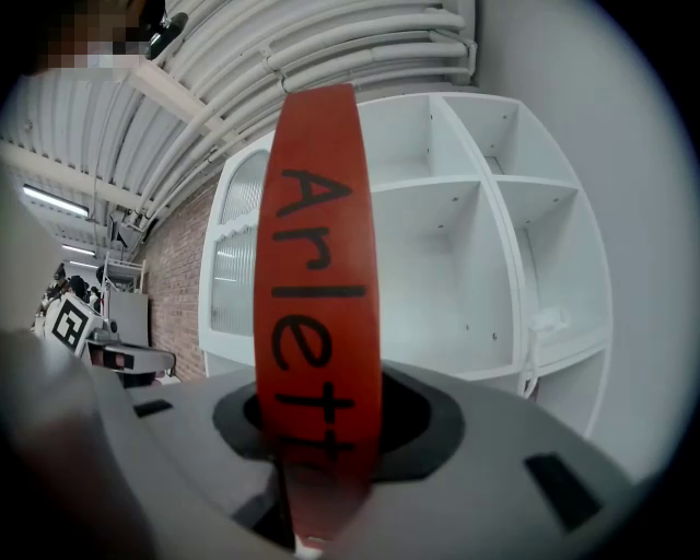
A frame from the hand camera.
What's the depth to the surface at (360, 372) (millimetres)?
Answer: 54
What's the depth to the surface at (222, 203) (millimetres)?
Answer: 408
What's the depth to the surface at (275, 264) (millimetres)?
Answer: 60
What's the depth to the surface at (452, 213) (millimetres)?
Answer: 342
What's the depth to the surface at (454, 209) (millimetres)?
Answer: 322
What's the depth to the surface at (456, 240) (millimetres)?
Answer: 381
